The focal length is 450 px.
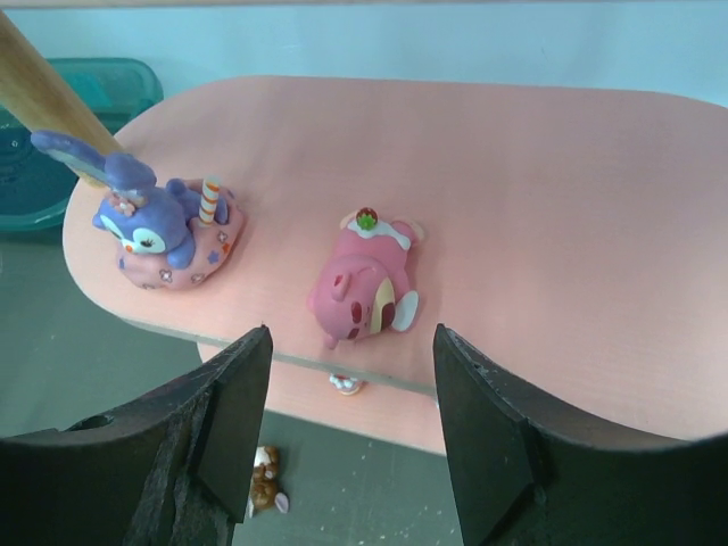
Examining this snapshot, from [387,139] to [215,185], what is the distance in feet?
0.34

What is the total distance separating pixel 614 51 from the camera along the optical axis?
44.4 centimetres

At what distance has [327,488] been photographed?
0.34m

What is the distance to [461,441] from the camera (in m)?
0.11

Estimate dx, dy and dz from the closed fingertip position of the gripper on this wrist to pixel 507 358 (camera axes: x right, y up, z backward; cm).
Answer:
(6.1, -1.2, -2.8)

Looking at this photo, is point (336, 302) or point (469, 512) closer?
point (469, 512)

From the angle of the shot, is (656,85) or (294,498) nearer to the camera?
(294,498)

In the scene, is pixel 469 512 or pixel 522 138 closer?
pixel 469 512

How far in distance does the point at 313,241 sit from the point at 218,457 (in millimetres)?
137

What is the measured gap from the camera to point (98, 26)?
0.55m

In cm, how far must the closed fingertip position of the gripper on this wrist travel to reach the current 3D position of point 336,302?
2.0

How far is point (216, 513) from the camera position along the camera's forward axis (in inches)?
3.61

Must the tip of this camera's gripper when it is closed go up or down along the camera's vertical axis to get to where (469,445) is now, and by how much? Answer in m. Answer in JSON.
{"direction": "down", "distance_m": 0.019}

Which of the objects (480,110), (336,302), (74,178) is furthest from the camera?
(74,178)

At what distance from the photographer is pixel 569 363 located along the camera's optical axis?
0.17m

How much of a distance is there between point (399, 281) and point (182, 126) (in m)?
0.19

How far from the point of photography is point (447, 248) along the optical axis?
0.673 ft

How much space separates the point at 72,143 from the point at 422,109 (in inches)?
6.90

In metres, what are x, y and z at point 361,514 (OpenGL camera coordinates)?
(-0.002, -0.178, -0.332)

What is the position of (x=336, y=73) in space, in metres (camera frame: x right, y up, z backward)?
(-0.034, 0.246, -0.537)

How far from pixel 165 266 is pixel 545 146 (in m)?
0.19

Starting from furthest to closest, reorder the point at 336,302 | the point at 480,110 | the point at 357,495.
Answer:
the point at 357,495, the point at 480,110, the point at 336,302

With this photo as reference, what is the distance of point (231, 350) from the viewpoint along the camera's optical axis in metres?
0.12

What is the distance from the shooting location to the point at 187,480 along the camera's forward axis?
7.6cm

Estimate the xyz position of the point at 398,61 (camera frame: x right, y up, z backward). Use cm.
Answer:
(4.0, 24.6, -50.7)

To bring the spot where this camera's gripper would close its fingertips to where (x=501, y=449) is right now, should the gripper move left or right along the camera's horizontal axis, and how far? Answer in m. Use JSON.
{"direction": "right", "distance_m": 0.028}

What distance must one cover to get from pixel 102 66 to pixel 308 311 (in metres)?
0.54
